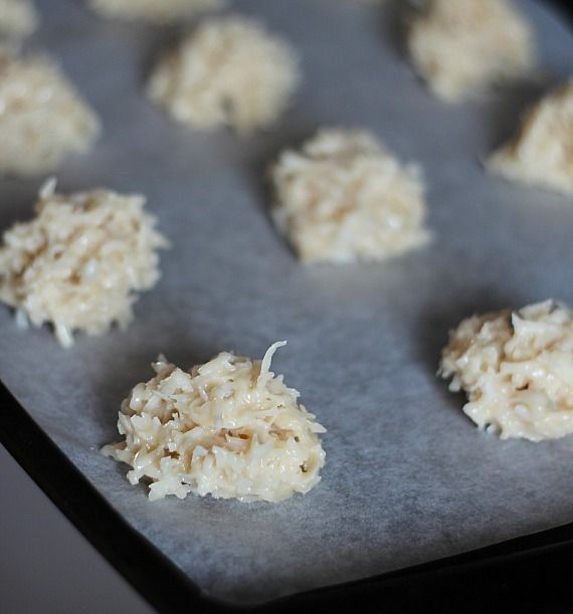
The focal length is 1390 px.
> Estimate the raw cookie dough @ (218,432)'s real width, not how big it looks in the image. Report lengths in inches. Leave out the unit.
1.8
